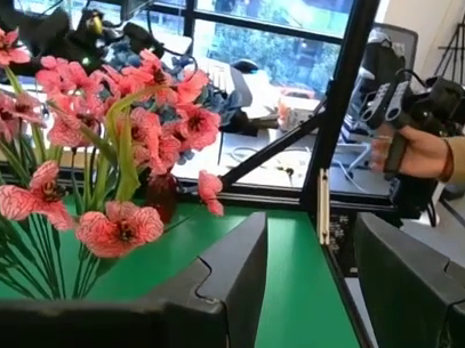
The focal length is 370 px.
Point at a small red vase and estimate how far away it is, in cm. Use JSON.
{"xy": [162, 183], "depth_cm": 68.5}
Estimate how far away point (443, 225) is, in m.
2.673
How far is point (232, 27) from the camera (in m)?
3.400
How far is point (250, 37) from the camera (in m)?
3.478
